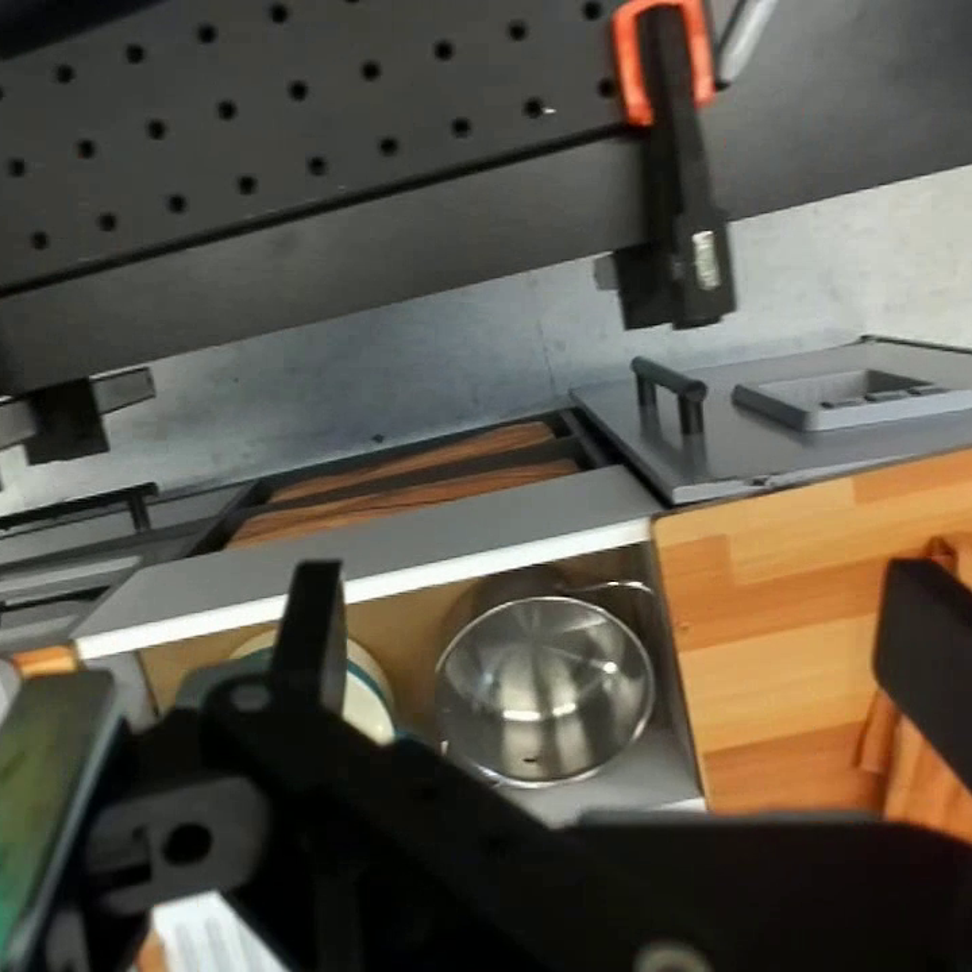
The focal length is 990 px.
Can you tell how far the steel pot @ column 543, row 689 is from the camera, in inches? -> The camera is 24.4 inches from the steel pot @ column 543, row 689.
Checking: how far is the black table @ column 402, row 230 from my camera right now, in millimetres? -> Close to 374 millimetres.
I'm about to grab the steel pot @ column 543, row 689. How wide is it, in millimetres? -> Looks like 132 millimetres.
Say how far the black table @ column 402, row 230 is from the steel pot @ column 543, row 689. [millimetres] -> It's about 342 millimetres.
